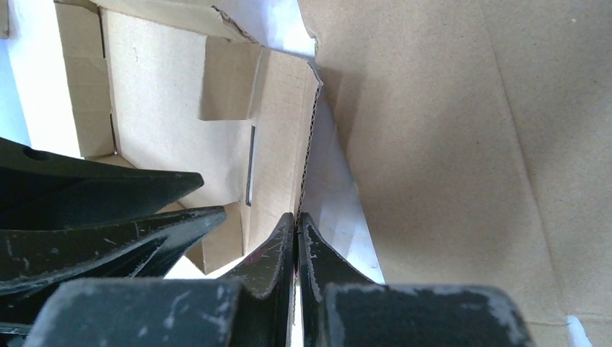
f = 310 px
- what is distance of the spot at (210, 146) to the camera
A: 70 cm
B: 37 cm
C: 20 cm
- C
- Compare the depth of the spot at (198, 165) and the spot at (300, 191). Which is farther?
A: the spot at (198, 165)
B: the spot at (300, 191)
- A
- Checking: how far is the spot at (322, 205) from my camera right now?
A: 11 cm
B: 22 cm
C: 15 cm
- C
- is the spot at (566, 170) further away than 6 cm from cam
A: No
B: Yes
- B
- Estimate the distance between the camera and the spot at (114, 53).
A: 25 cm
B: 47 cm
- A
